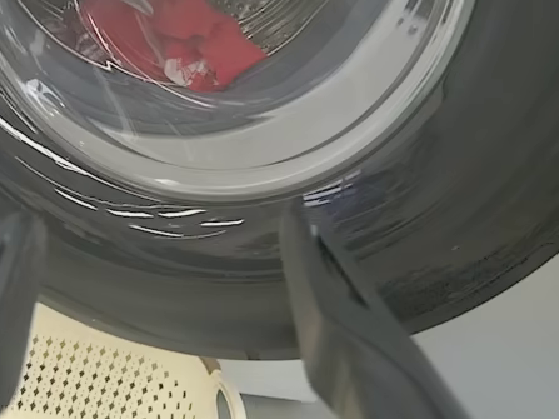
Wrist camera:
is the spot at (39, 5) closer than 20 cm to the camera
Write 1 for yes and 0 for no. 0
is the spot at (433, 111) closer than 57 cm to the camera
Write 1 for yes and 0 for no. 1
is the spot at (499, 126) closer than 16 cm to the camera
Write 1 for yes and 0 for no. 0
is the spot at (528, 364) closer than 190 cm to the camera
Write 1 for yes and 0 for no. 1
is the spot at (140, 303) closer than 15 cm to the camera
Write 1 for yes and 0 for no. 0
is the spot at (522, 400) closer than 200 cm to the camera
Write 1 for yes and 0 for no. 1
